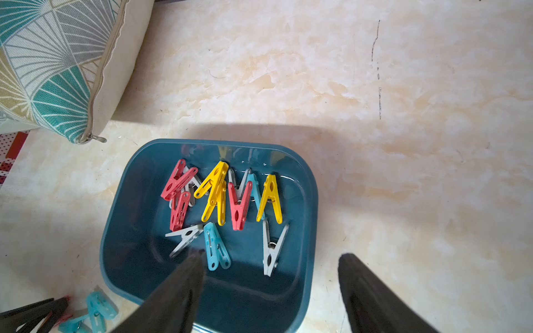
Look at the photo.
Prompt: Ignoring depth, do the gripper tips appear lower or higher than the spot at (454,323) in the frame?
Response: higher

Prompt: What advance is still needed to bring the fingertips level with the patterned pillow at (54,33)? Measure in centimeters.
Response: 22.7

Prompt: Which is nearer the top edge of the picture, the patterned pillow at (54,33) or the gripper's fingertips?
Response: the patterned pillow at (54,33)

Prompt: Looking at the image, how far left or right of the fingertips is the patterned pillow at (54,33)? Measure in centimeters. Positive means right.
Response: -28.4

